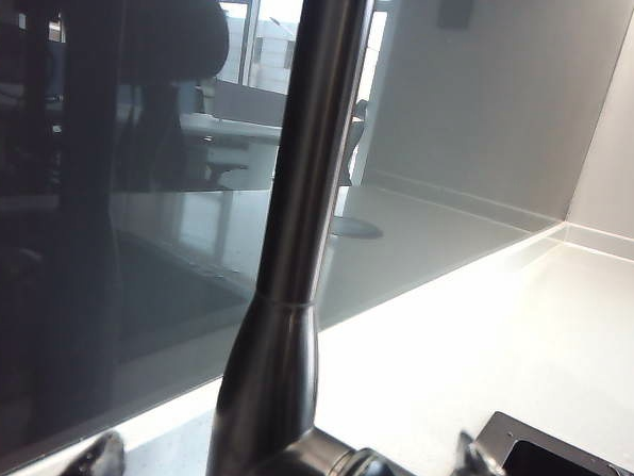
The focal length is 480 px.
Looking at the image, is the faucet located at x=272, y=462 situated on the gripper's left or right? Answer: left
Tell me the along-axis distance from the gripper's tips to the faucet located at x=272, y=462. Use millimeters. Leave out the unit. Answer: 56
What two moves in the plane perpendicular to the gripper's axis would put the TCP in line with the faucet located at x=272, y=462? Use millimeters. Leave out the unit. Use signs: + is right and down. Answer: (-14, 76)
